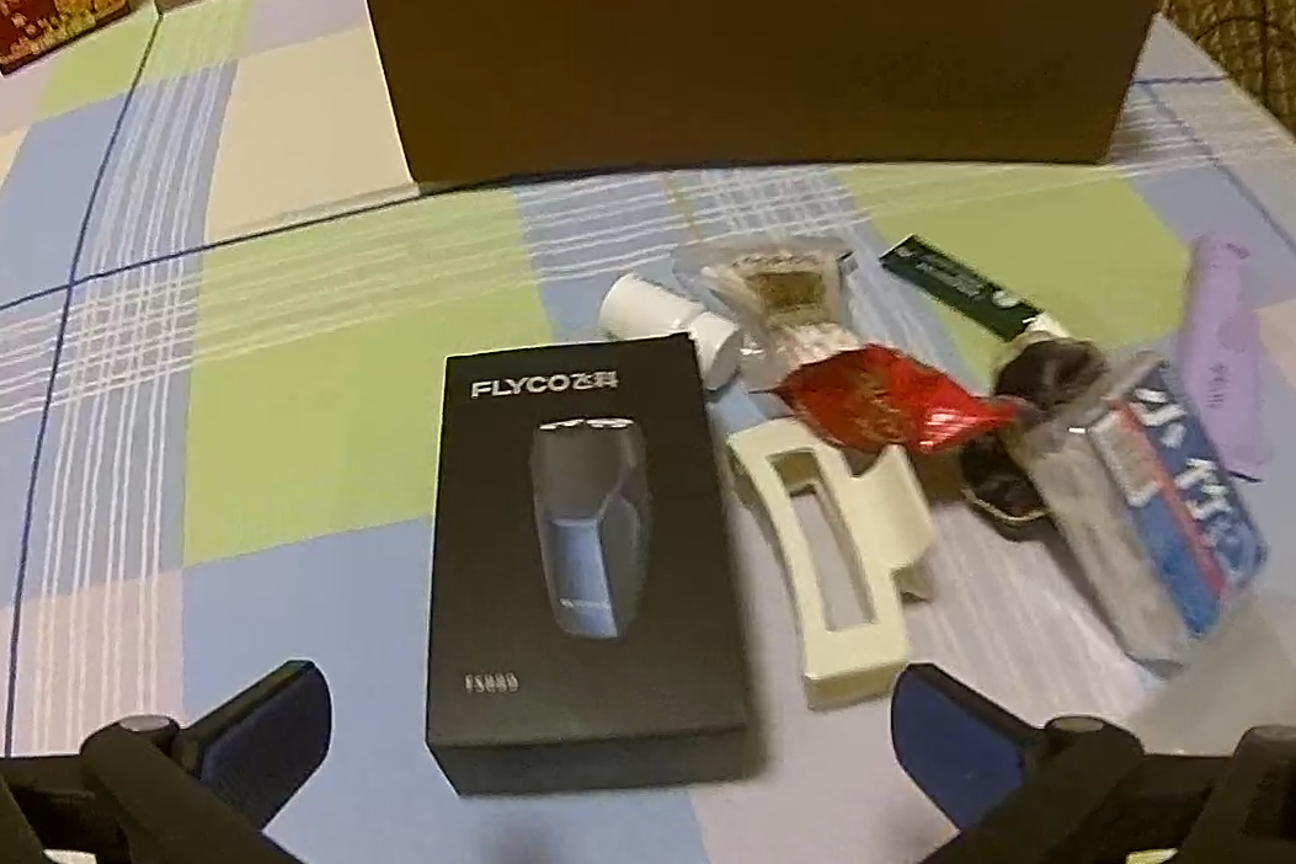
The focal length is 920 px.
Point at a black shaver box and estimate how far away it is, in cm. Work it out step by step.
Position in the image: (585, 657)
Endpoints: (432, 576), (729, 555)
Span in pixels = sqrt((729 - 432)^2 + (576 - 555)^2) = 298 px
Real span: about 7.7 cm
Depth = focal length * real span / span in pixels = 920 * 7.7 / 298 = 23.8 cm
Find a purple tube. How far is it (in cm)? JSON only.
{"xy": [1221, 330], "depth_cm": 30.1}
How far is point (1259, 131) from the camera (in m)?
0.415
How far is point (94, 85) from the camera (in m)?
0.478
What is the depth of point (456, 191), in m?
0.396
